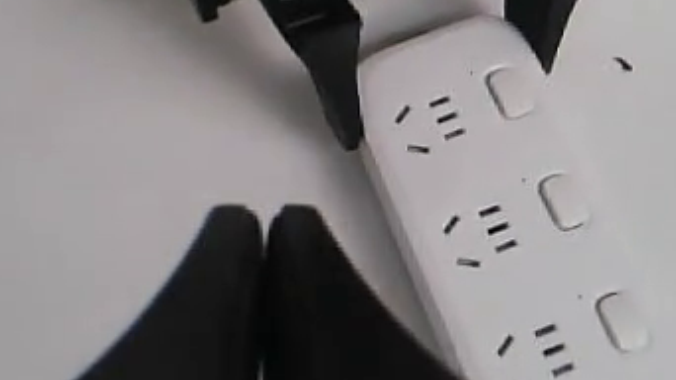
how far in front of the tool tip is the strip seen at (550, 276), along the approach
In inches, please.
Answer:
Along where the gripper points, the separation between its tips and the strip seen at (550, 276) is 6.9 in.
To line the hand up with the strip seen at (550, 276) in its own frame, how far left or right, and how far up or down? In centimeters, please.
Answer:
To center the strip seen at (550, 276) on the tool axis, the gripper moves 9.9 cm to the right and 10.9 cm down.
